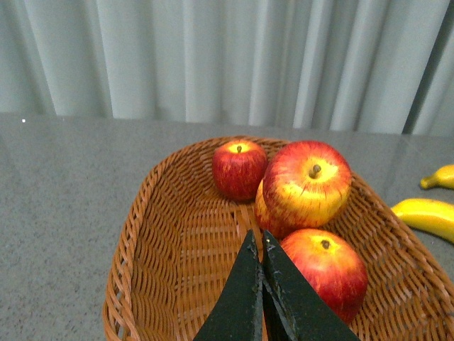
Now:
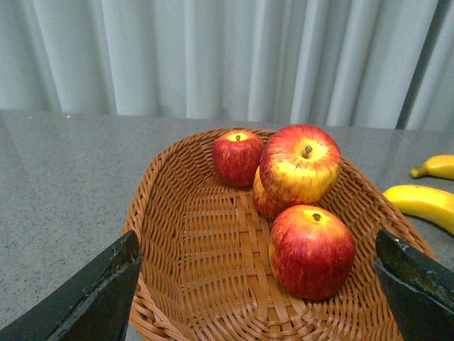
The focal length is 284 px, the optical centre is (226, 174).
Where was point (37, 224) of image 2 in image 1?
[25, 242]
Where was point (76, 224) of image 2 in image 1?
[66, 241]
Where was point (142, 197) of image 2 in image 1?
[135, 217]
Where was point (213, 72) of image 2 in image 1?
[214, 75]
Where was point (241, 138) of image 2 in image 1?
[242, 150]
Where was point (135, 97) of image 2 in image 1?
[132, 100]
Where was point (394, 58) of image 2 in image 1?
[402, 61]
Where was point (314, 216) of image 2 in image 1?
[323, 243]
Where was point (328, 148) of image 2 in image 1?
[338, 167]
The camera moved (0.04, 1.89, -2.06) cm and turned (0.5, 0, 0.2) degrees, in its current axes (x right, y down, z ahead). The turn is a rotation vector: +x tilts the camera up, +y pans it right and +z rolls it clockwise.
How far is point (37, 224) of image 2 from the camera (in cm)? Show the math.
Same point in image 1: (25, 242)
Lens distortion: small
Without the rotation = (25, 242) rotated by (-0.5, 0, -0.2) degrees = (25, 245)
Disparity in y = 245 - 224 = 21 px
Pixels from centre = 245 - 174 = 71 px
Depth = (focal length × move down - pixels from centre × move ahead) / disparity = (284 × 1.89 - 71 × (-2.06)) / 21 = (536.76 - (-146.26)) / 21 = 683.02 / 21 = 32.5 cm
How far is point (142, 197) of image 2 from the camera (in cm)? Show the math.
Same point in image 1: (135, 217)
Lens distortion: small
Without the rotation = (135, 217) rotated by (-0.5, 0, -0.2) degrees = (135, 220)
Disparity in y = 220 - 197 = 23 px
Pixels from centre = 220 - 174 = 46 px
Depth = (focal length × move down - pixels from centre × move ahead) / disparity = (284 × 1.89 - 46 × (-2.06)) / 23 = (536.76 - (-94.76)) / 23 = 631.52 / 23 = 27.5 cm
